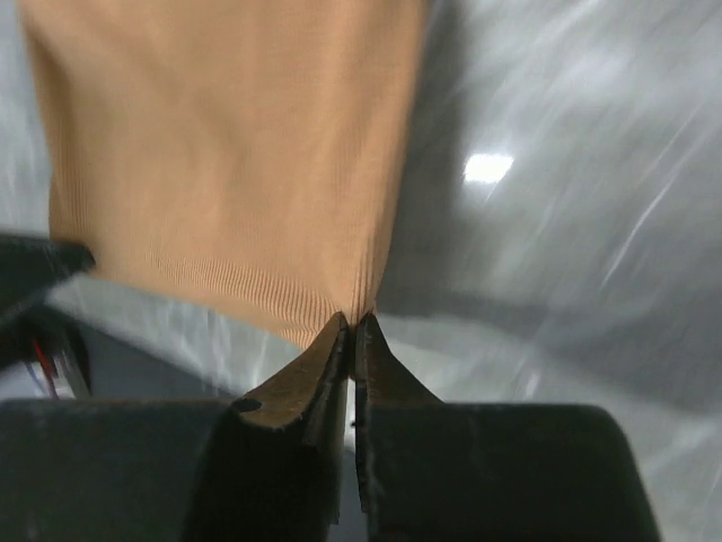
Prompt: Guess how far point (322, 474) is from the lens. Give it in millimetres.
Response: 69

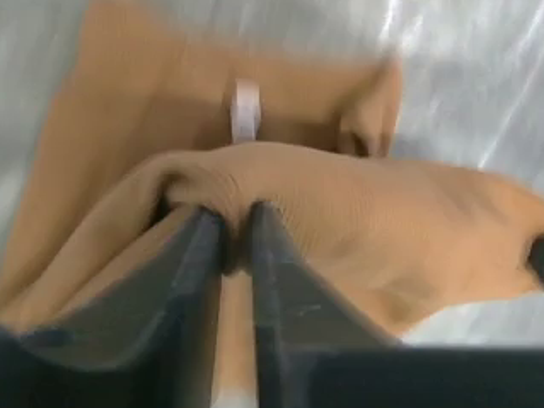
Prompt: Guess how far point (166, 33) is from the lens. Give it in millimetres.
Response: 253

